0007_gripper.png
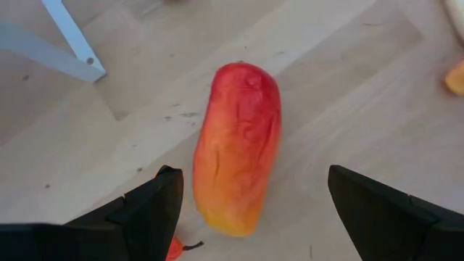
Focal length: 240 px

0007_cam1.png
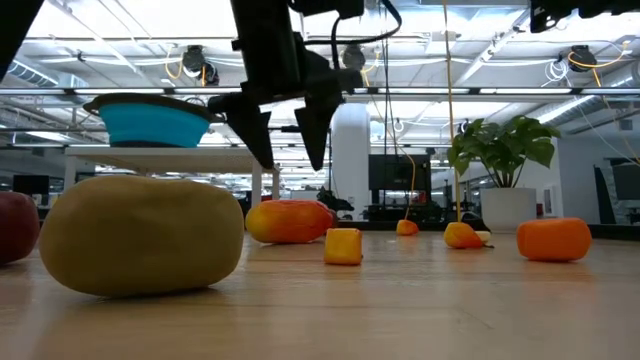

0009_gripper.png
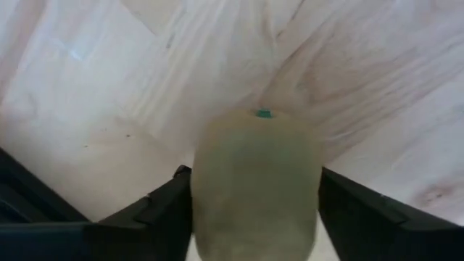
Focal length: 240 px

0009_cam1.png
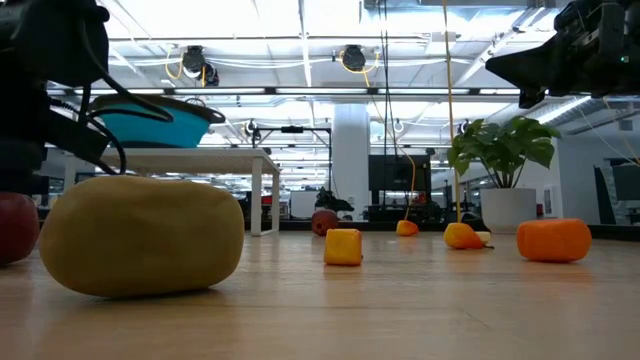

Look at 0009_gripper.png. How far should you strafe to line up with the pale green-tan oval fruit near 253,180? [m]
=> left 0.004 m
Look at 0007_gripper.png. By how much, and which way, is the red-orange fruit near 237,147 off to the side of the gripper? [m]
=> left 0.008 m
